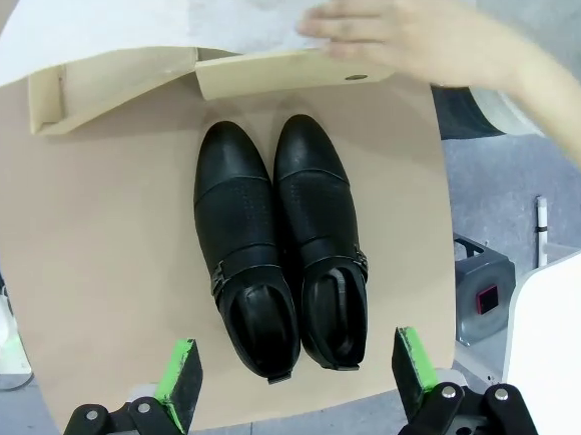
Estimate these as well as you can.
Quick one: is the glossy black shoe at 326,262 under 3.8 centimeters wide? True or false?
false
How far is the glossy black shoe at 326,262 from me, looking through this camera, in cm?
31.1 centimeters
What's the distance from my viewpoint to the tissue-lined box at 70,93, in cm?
38.1 centimeters
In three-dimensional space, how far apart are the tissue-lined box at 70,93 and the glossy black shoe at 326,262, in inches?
13.8 inches
